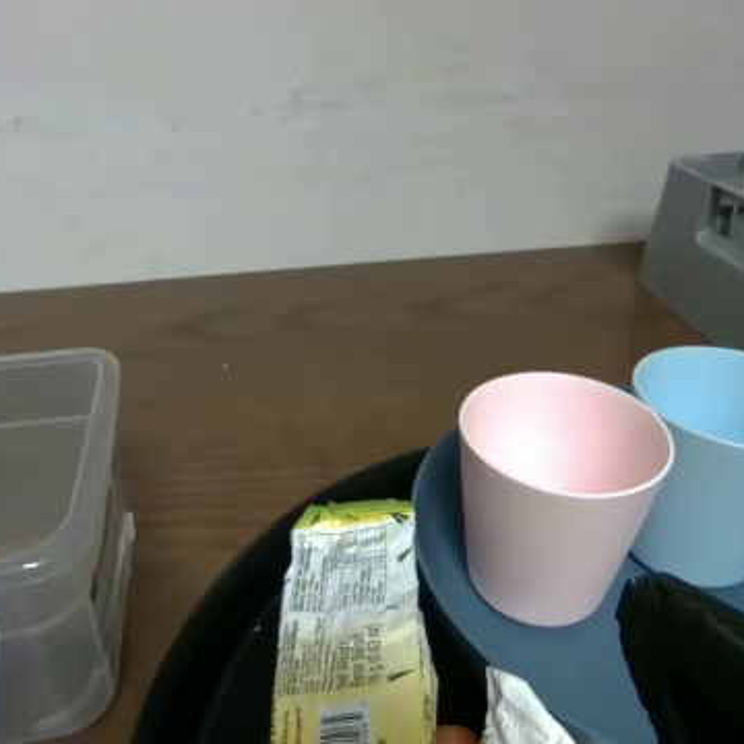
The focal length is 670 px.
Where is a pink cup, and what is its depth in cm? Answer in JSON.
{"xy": [567, 451], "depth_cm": 28.5}
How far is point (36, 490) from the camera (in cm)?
33.1
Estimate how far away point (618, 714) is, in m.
0.243
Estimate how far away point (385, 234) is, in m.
0.606
